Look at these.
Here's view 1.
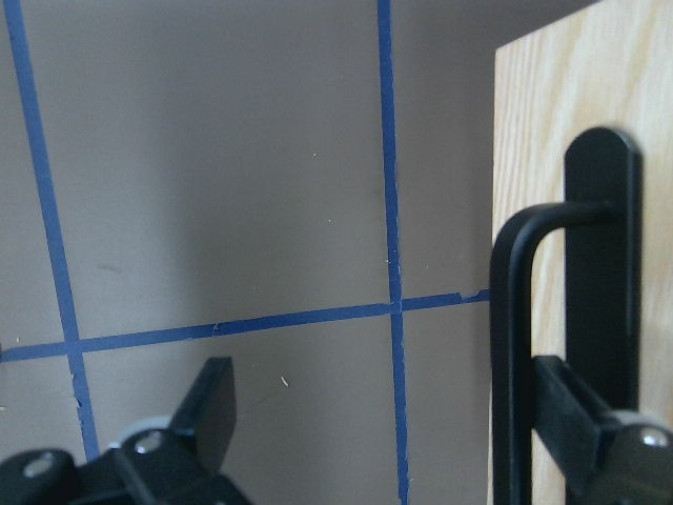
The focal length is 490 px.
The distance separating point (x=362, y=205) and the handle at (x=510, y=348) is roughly 0.240 metres.
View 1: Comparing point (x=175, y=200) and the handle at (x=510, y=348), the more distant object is point (x=175, y=200).
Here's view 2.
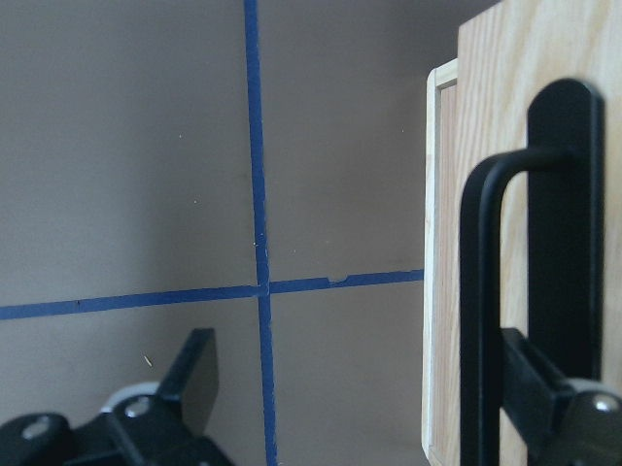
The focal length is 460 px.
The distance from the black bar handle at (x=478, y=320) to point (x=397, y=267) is 0.248 metres.
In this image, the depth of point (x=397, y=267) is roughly 0.380 metres.
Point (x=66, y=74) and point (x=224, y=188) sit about 0.131 metres from each other.
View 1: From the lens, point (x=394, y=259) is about 0.375 metres away.
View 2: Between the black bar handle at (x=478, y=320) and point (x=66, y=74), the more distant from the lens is point (x=66, y=74).
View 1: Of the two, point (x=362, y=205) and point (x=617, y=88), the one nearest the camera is point (x=617, y=88).
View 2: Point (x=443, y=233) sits 0.351 metres from the camera.
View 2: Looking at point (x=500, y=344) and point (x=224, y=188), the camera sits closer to point (x=500, y=344).
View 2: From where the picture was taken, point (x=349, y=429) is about 0.392 metres away.
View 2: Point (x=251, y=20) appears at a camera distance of 0.331 metres.
